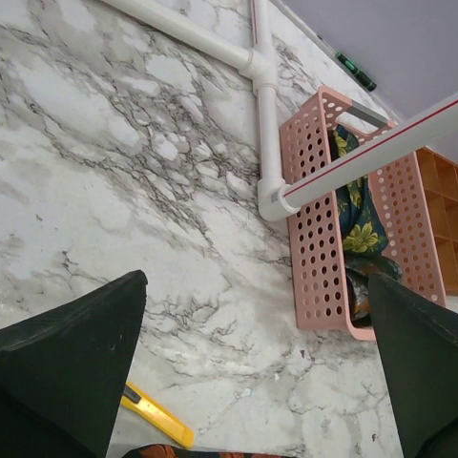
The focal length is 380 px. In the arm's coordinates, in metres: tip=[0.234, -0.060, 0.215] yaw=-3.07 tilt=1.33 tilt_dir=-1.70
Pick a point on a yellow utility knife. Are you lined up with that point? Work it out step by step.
Yellow utility knife: pixel (135, 400)
Where the gripper would land if lowered vertically: (102, 332)
Error right in the image ≈ 0.029 m
Error up in the image ≈ -0.050 m
Image right, in the arm's axes = (cos(yaw), sin(yaw)) = (cos(-3.07), sin(-3.07)) = (-0.997, -0.072)
Image up, in the arm's axes = (-sin(yaw), cos(yaw)) = (0.072, -0.997)
Move = error right · image right + error up · image up = 0.029 · (-0.997, -0.072) + (-0.050) · (0.072, -0.997) = (-0.033, 0.048) m
Target = tip + move = (0.234, -0.060) + (-0.033, 0.048) = (0.201, -0.012) m
Distance to move = √((-0.033)² + 0.048²) = 0.058 m
Lined up (within 0.02 m)? 0.058 ≥ 0.02, so no
